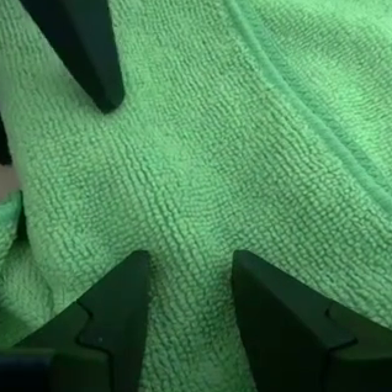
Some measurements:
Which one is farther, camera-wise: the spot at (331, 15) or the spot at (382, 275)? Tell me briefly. The spot at (331, 15) is further.
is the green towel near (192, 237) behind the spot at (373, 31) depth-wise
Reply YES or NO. NO
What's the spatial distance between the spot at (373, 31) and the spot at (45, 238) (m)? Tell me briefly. It comes to 0.129 metres.
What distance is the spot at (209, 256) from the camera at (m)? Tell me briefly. The camera is 0.109 metres from the spot at (209, 256).
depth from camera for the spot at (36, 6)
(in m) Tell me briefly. Maybe 0.100 metres.
